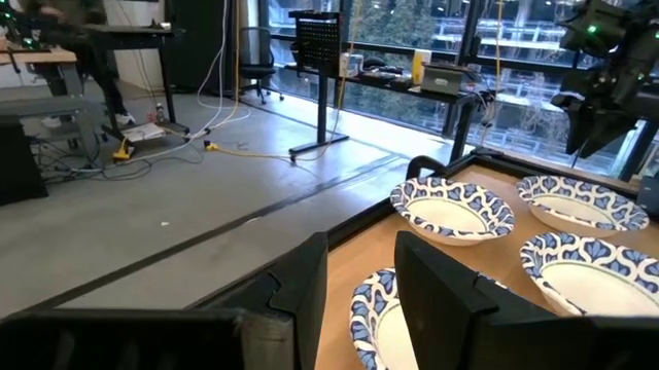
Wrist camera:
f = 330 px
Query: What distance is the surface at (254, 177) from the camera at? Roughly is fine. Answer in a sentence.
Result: It's 2.5 metres away.
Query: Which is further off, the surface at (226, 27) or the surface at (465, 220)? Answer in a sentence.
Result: It would be the surface at (226, 27).
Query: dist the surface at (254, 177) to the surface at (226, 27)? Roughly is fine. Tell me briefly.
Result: ~2.3 metres
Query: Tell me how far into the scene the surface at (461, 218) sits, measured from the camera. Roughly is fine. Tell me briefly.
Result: Roughly 0.5 metres from the viewpoint.
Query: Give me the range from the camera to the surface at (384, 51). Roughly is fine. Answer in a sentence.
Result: The surface at (384, 51) sits about 3.5 metres away.
